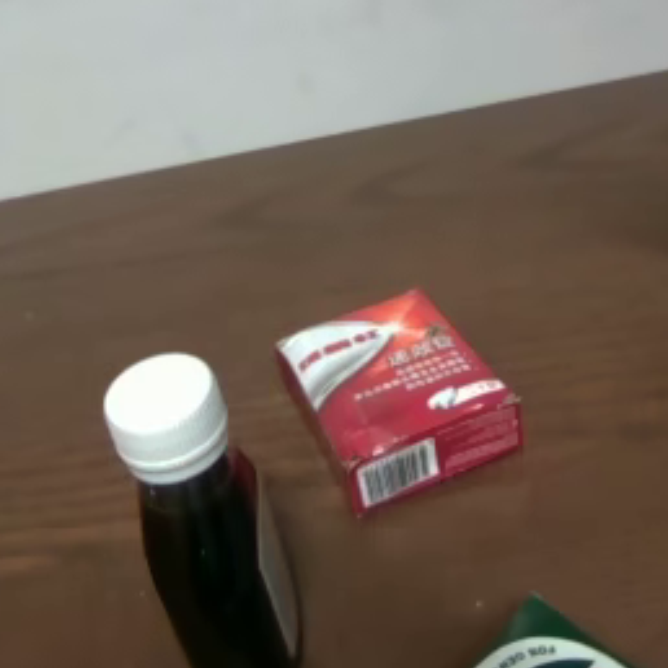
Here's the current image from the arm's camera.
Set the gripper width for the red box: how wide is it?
approx. 6.7 cm
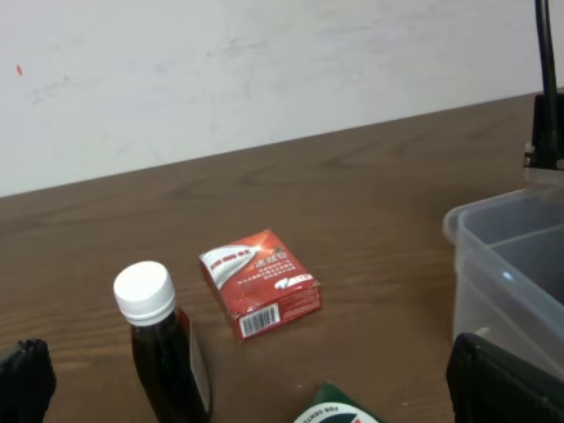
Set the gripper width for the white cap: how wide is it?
approx. 2.9 cm
